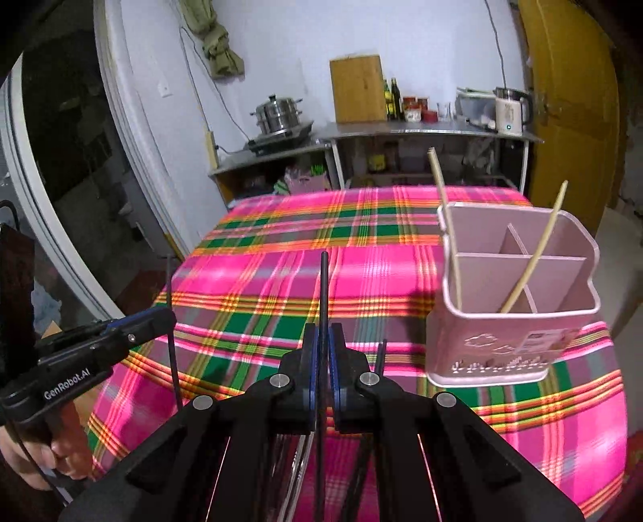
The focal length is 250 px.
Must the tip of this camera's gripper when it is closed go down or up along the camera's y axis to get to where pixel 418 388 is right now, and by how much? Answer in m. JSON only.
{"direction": "down", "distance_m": 0.078}

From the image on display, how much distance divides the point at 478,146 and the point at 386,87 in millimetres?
647

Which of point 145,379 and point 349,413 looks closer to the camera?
point 349,413

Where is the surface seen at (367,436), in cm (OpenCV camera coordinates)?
(4.2, 14.8, 18.1)

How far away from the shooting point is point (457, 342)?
0.517ft

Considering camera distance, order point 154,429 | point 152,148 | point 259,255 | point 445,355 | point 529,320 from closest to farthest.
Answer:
point 529,320
point 445,355
point 154,429
point 259,255
point 152,148

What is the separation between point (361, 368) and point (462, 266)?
12.5 centimetres

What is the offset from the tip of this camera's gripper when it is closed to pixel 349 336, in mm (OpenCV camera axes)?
(32, 39, 144)

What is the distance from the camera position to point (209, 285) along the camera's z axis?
1.317 ft

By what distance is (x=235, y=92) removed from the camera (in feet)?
4.330

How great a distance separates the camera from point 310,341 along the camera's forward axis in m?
0.100

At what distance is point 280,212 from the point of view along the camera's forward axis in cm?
55.6

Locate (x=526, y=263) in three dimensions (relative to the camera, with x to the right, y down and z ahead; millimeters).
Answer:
(160, -5, 142)

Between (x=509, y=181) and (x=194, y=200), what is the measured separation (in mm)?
1846

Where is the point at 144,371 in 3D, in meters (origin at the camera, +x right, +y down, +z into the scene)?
(-0.268, 0.155, 0.283)

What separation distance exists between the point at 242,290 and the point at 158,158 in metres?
1.093

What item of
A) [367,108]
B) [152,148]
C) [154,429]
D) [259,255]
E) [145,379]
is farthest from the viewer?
[367,108]

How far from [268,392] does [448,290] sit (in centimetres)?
13.8

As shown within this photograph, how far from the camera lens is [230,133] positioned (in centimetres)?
139.4

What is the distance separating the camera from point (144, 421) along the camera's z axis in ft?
0.722

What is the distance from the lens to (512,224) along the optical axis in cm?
17.1

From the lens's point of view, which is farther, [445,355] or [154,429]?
[154,429]

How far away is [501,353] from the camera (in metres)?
0.153

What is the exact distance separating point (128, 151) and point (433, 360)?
59.56 inches

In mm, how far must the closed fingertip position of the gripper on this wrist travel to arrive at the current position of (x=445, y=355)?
118

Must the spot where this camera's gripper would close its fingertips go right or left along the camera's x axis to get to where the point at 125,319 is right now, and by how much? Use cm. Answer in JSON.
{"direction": "left", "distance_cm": 12.6}

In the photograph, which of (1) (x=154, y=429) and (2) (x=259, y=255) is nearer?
(1) (x=154, y=429)
